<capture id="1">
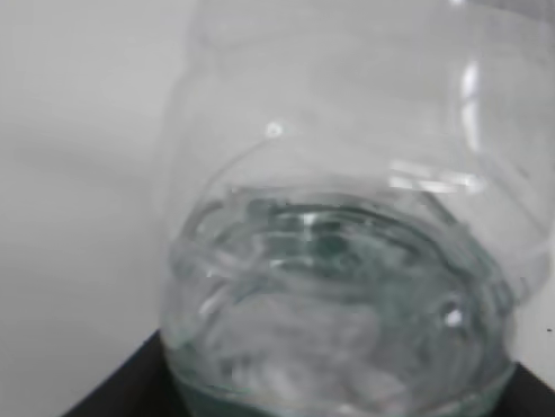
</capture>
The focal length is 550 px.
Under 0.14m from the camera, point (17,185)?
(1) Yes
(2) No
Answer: (2)
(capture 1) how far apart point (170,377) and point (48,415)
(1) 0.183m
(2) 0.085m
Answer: (2)
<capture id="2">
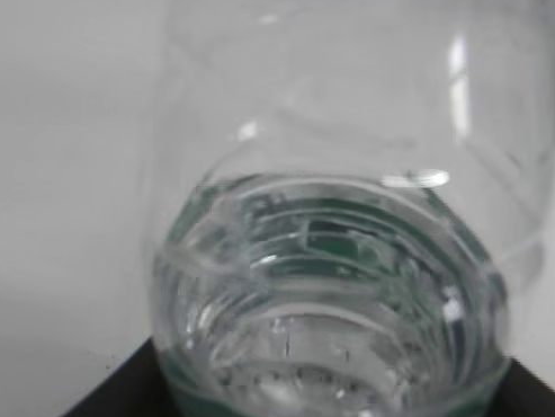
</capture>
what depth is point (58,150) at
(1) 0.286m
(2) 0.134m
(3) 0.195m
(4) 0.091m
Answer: (1)
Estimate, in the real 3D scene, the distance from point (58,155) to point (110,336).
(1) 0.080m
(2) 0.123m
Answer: (2)
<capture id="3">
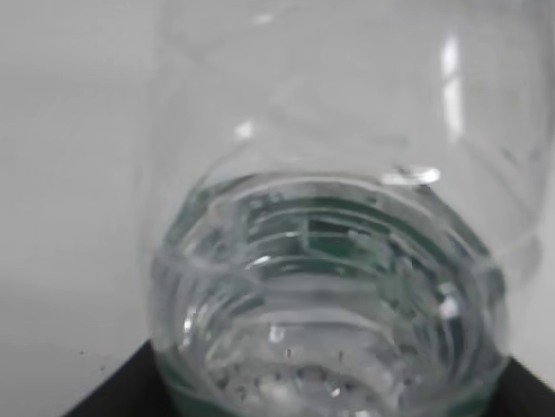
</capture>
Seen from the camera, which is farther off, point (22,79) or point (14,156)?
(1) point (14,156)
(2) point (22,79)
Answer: (2)
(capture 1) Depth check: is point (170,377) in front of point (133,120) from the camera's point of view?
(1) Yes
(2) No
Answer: (1)
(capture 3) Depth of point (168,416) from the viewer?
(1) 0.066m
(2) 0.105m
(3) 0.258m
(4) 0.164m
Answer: (2)
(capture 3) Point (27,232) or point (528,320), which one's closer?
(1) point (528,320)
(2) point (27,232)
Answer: (1)
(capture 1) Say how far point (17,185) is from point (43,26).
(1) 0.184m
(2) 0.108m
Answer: (1)
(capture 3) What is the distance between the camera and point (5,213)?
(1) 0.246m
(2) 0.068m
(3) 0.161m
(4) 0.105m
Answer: (1)
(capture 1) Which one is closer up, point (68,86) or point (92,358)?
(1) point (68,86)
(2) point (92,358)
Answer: (2)
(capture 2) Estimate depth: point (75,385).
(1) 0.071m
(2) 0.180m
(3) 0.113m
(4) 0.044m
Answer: (2)
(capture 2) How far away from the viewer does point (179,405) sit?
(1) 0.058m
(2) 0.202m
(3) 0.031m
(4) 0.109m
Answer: (4)
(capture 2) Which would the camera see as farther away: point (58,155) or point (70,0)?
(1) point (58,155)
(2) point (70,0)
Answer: (2)
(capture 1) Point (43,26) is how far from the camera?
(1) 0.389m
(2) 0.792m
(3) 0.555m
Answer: (1)
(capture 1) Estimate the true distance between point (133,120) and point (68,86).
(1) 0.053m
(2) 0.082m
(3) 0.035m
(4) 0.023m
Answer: (1)
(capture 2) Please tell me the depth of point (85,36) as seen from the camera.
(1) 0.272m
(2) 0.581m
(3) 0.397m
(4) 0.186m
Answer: (3)
